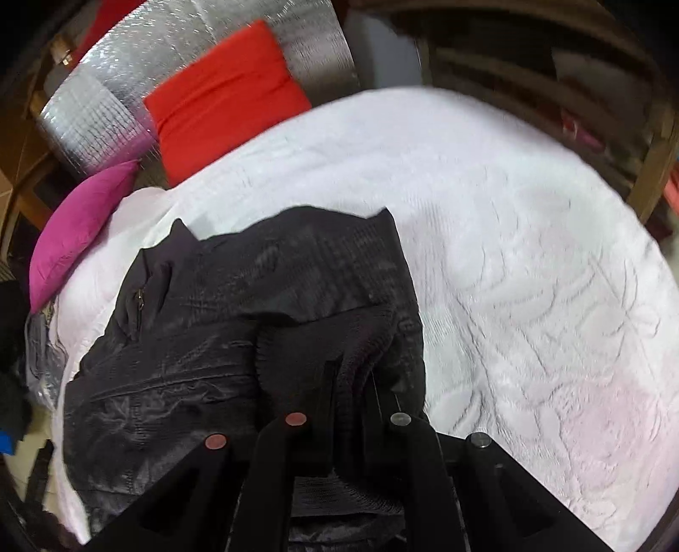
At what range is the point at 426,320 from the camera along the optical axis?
15.5 cm

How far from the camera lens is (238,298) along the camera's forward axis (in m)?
0.169

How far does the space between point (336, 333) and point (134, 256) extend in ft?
1.391

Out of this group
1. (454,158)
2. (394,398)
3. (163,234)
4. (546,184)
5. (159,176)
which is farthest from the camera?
(159,176)

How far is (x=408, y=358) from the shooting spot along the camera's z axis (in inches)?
4.77

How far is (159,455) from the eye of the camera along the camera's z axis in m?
0.126

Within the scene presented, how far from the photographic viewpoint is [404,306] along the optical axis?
0.441 feet

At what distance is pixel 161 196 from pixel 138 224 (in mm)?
91

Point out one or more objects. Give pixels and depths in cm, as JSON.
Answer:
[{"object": "bedspread", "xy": [509, 255], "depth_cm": 15.6}, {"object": "jacket", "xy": [212, 340], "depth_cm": 15.5}]

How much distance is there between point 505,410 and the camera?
4.57 inches

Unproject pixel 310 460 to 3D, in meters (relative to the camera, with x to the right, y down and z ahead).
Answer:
(-0.009, 0.044, 0.061)

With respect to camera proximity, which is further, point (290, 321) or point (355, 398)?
point (290, 321)

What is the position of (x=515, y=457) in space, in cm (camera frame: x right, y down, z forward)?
(9.5, 8.8, 10.0)

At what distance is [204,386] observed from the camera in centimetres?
14.1

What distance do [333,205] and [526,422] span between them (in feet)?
0.740

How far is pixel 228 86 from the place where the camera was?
0.386 meters

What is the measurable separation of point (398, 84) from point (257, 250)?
0.761 meters

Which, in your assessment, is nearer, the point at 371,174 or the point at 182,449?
the point at 182,449
